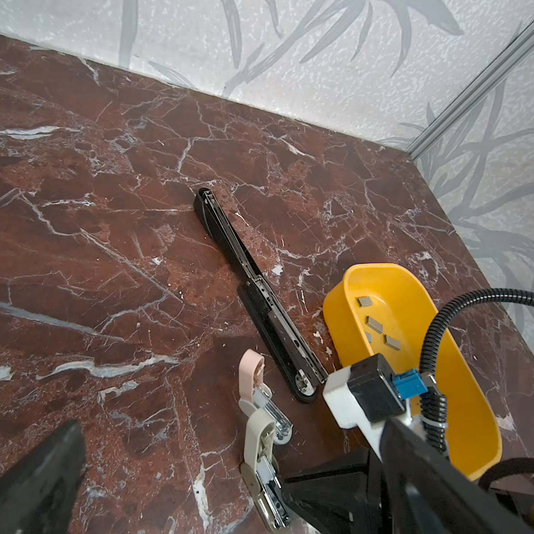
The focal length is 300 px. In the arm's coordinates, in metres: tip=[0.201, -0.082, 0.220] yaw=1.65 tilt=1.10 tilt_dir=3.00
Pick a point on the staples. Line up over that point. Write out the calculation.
Staples: at (375, 325)
Going straight down, the gripper lands at: (129, 467)
Error right in the image: about 0.325 m
Error up in the image: about 0.168 m
Image right, in the arm's axes = (cos(yaw), sin(yaw)) = (cos(1.65), sin(1.65)) = (-0.079, 0.997)
Image up, in the arm's axes = (-sin(yaw), cos(yaw)) = (-0.997, -0.079)
Move = error right * image right + error up * image up = 0.325 * (-0.079, 0.997) + 0.168 * (-0.997, -0.079) = (-0.193, 0.311) m
Goal = tip + move = (0.201, -0.082) + (-0.193, 0.311) = (0.008, 0.229) m
Distance to move = sqrt((-0.193)^2 + 0.311^2) = 0.366 m
Lined up already (within 0.02 m)? 0.366 >= 0.02, so no
